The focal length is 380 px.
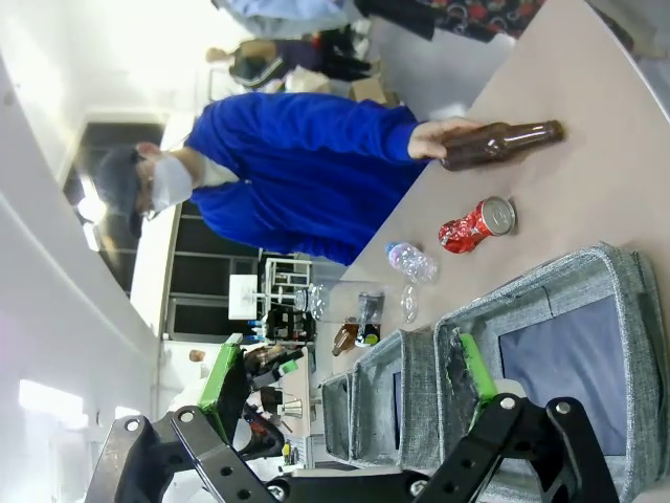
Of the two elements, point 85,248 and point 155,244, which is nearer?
point 85,248

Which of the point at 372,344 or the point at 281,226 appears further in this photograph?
the point at 281,226

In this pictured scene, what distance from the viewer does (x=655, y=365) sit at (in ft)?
0.751

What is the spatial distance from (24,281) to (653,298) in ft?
10.299

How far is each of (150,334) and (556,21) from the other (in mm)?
5965

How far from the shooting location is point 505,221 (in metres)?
0.457

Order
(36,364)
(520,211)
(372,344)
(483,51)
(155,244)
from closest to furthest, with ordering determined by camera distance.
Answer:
(520,211) → (372,344) → (483,51) → (36,364) → (155,244)

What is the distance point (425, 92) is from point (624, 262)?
2.491 meters

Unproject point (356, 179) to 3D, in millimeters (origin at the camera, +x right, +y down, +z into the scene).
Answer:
(54, -208, 987)

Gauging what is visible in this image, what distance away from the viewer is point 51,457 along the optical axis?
6.412 feet

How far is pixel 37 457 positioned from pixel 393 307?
265.7cm

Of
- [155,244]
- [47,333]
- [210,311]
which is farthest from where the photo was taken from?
[210,311]

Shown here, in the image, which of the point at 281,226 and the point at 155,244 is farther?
the point at 155,244

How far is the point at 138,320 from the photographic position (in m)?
4.775

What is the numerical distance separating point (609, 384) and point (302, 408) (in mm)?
2356

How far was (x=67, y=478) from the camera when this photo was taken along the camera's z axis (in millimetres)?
2077

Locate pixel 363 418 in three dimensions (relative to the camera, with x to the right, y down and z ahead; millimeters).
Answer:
(60, 339, 766)

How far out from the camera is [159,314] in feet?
18.176

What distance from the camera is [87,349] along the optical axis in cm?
305.7

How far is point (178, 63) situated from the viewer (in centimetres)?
394.9

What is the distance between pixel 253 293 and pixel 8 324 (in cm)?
459.8

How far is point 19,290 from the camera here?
6.664 feet

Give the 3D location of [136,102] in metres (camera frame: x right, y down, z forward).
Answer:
(-2.712, -2.138, 4.421)
